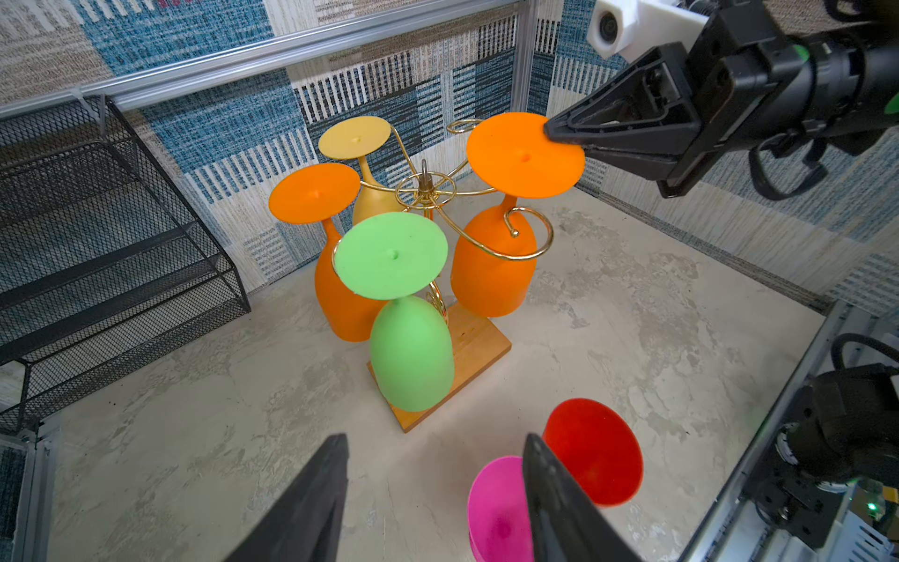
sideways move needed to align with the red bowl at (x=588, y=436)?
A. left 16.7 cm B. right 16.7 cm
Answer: B. right 16.7 cm
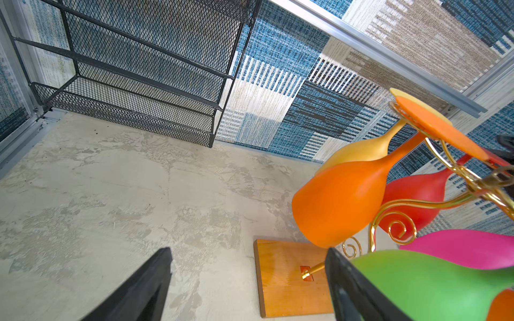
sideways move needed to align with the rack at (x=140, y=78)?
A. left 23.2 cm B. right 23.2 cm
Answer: A. left 23.2 cm
